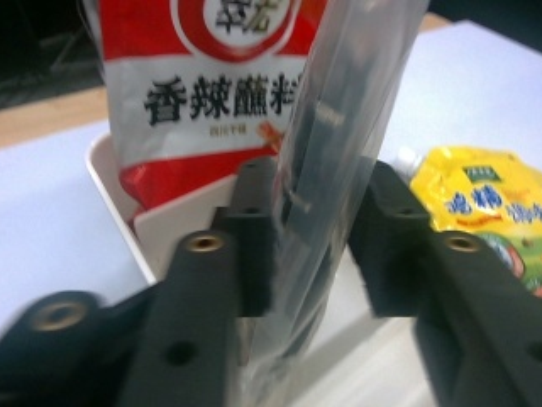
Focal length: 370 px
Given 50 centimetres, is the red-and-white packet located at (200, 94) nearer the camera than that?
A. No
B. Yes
B
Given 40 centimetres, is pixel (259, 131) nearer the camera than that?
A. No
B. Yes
B
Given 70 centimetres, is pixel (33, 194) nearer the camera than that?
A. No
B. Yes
B
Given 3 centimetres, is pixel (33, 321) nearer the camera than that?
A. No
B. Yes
A
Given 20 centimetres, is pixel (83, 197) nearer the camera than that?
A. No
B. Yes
A
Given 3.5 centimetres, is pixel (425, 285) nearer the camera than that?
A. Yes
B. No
B
